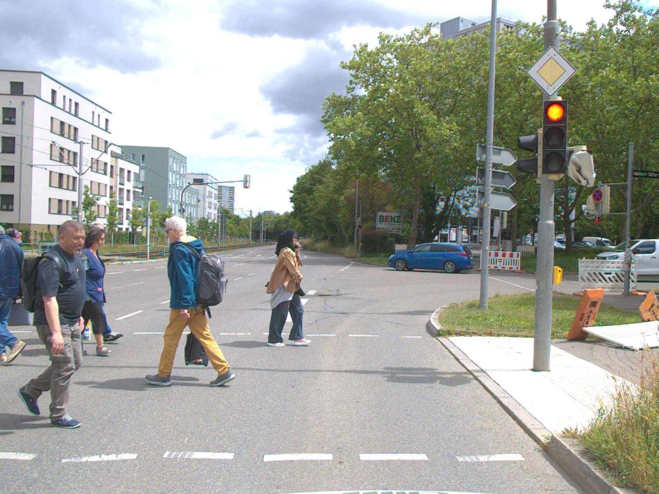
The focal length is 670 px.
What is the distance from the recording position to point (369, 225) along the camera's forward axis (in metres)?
55.5

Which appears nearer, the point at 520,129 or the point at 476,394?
the point at 476,394

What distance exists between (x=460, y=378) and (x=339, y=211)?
57.4m

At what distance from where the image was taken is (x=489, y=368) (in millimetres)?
8055

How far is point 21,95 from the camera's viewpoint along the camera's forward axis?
241ft

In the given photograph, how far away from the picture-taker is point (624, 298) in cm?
1831

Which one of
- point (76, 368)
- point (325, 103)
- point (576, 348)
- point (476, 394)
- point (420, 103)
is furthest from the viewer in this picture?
point (325, 103)

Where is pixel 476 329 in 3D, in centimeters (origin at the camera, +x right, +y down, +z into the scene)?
(242, 130, 1094)

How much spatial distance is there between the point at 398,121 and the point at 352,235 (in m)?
20.1

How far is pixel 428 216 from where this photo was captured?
176 ft

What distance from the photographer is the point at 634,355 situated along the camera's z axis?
920 cm

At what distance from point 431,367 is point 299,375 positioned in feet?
5.70

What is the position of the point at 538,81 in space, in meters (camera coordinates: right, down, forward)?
(2.46, -1.85, 7.76)

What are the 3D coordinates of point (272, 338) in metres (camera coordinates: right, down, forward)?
(-0.83, 1.27, 9.84)

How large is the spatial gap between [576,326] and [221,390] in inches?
242

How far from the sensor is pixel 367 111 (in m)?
46.2

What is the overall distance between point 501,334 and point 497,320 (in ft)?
3.26

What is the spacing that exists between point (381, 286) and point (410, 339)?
1161 cm

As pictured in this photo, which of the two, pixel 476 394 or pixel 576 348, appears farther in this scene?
pixel 576 348

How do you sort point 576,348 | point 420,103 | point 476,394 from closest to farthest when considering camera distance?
point 476,394 < point 576,348 < point 420,103

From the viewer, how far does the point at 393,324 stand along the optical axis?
12502 millimetres

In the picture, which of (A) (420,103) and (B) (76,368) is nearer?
(B) (76,368)

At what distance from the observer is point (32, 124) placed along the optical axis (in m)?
71.5
